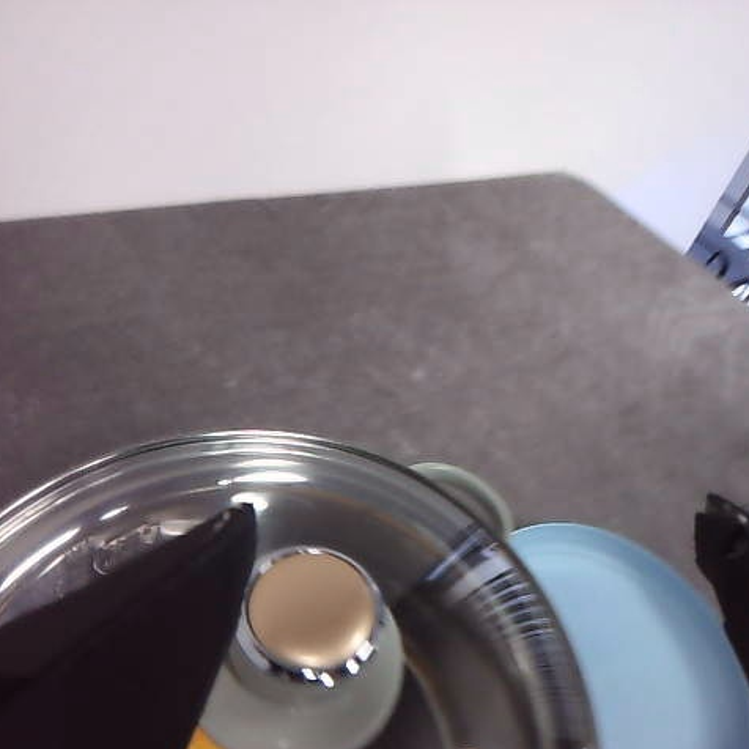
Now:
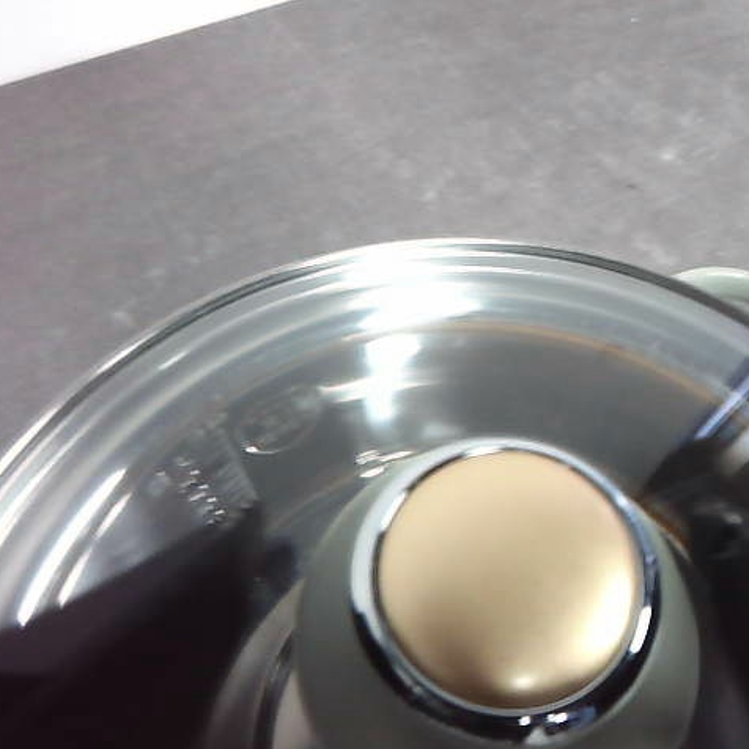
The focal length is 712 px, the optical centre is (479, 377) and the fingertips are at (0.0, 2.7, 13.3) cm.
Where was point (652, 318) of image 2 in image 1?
[403, 496]
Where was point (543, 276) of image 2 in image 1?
[332, 461]
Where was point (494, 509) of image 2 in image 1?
[306, 583]
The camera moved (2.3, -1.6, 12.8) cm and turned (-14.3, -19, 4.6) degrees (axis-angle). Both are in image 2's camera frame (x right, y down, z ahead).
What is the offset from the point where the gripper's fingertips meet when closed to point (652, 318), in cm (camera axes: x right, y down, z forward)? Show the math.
Same point in image 1: (403, 496)
Lens distortion: small, but the parallax is too slight for a reliable depth
Depth: about 18.0 cm
Right of the camera = (x - centre x) * depth / focal length = (652 - 479) * 18.0 / 712 = 4.4 cm
Down from the camera = (y - centre y) * depth / focal length = (318 - 377) * 18.0 / 712 = -1.5 cm
From the fingertips = (right, down, depth) - fingertips = (4.4, -1.5, 18.0) - (0.0, 2.7, 13.3) = (4.4, -4.2, 4.7) cm
Between the fingers? no
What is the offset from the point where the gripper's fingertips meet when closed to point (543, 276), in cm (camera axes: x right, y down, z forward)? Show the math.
Same point in image 1: (332, 461)
Lens distortion: small, but the parallax is too slight for a reliable depth
Depth: about 18.5 cm
Right of the camera = (x - centre x) * depth / focal length = (543 - 479) * 18.5 / 712 = 1.7 cm
Down from the camera = (y - centre y) * depth / focal length = (276 - 377) * 18.5 / 712 = -2.6 cm
From the fingertips = (right, down, depth) - fingertips = (1.7, -2.6, 18.5) - (0.0, 2.7, 13.3) = (1.7, -5.3, 5.2) cm
Between the fingers? no
